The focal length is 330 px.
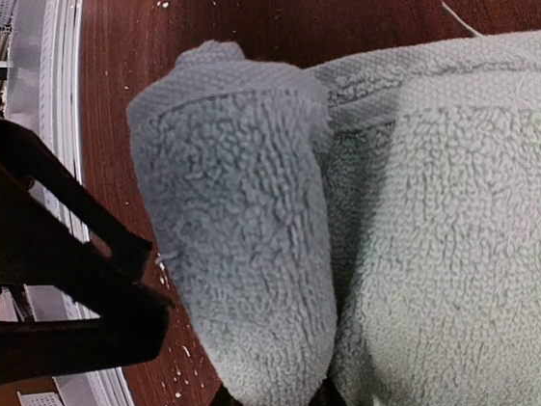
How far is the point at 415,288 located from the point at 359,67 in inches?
2.18

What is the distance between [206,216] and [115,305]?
0.097ft

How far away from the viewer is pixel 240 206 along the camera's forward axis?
0.06 metres

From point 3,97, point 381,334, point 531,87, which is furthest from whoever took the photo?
point 3,97

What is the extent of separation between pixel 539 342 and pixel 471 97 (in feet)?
0.18

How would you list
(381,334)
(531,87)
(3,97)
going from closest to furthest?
(531,87) → (381,334) → (3,97)

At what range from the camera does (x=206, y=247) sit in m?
0.06

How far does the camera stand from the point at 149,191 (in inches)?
2.51

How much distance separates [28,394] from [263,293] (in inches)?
38.06

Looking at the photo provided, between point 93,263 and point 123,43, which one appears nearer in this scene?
point 93,263

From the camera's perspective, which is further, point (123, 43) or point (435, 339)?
point (123, 43)

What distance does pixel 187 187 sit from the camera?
0.06 meters

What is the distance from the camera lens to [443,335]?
64 mm

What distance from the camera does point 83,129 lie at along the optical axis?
0.684 ft

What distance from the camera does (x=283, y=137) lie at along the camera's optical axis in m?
0.06

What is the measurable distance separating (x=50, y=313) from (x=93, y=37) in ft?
1.35

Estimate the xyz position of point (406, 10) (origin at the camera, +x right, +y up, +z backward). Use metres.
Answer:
(0.036, 0.051, -0.071)

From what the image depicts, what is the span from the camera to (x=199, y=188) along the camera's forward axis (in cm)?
6.1

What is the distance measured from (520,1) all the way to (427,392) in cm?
10.0

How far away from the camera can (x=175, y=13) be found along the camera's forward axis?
12.9 centimetres

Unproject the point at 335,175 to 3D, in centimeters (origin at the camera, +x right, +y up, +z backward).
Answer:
(1.7, 0.7, -8.3)

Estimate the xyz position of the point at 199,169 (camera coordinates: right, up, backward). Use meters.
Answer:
(-0.013, 0.006, -0.060)
